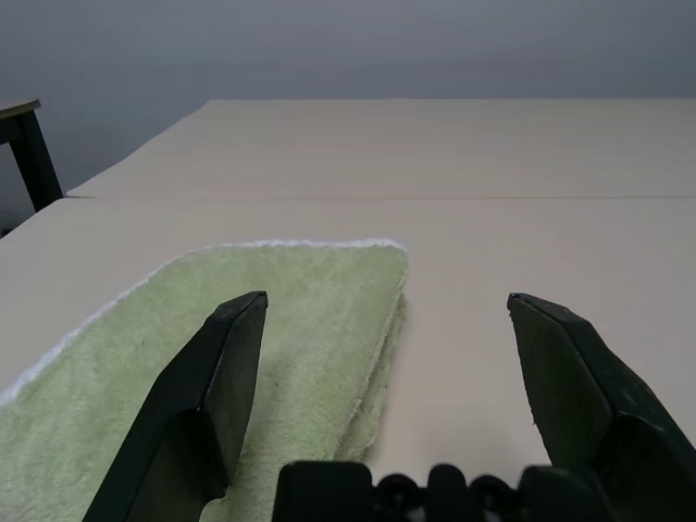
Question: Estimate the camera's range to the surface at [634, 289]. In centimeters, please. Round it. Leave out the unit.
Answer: 29

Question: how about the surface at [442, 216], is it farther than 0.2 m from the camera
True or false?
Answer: True

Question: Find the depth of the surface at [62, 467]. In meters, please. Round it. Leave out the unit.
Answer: 0.14

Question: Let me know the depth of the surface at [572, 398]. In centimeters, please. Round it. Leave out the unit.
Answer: 9

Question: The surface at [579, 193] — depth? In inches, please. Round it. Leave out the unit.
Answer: 18

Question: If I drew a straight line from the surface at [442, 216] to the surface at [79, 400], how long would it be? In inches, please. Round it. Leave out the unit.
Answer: 13

